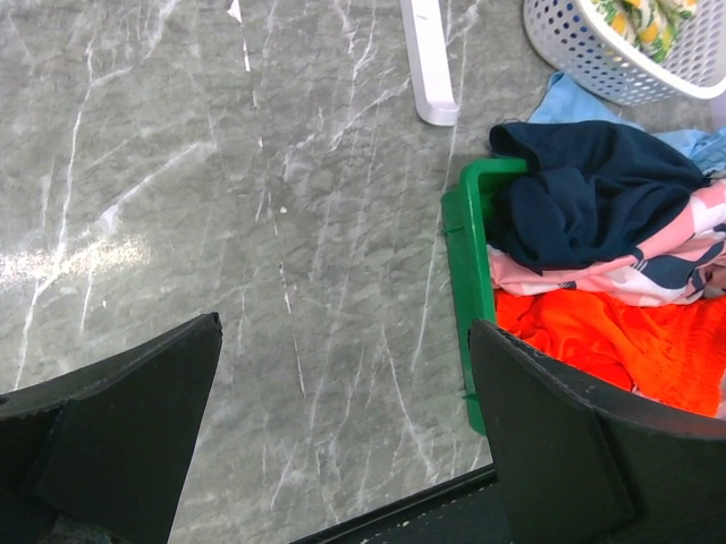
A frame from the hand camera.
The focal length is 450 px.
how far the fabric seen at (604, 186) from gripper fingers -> 30.6 centimeters
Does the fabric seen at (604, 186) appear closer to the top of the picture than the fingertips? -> yes
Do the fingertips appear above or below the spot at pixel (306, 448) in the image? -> above
